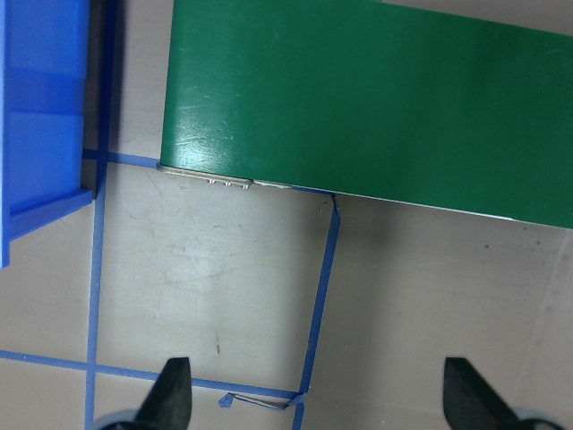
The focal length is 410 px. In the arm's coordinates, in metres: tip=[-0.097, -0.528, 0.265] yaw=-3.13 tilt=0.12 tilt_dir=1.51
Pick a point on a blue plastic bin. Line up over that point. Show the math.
Blue plastic bin: pixel (45, 31)
Going straight down, the gripper lands at: (303, 214)
Offset right in the picture ≈ -0.197 m
Offset up in the picture ≈ 0.162 m
Picture right, in the arm's axes = (cos(yaw), sin(yaw)) = (cos(-3.13), sin(-3.13)) = (-1.000, -0.012)
Picture up, in the arm's axes = (-sin(yaw), cos(yaw)) = (0.012, -1.000)
Move = offset right · picture right + offset up · picture up = -0.197 · (-1.000, -0.012) + 0.162 · (0.012, -1.000) = (0.199, -0.160) m
Goal = tip + move = (-0.097, -0.528) + (0.199, -0.160) = (0.102, -0.688) m
Distance to move = √(0.199² + (-0.160)²) = 0.255 m
Lined up already (within 0.02 m)? 0.255 ≥ 0.02, so no
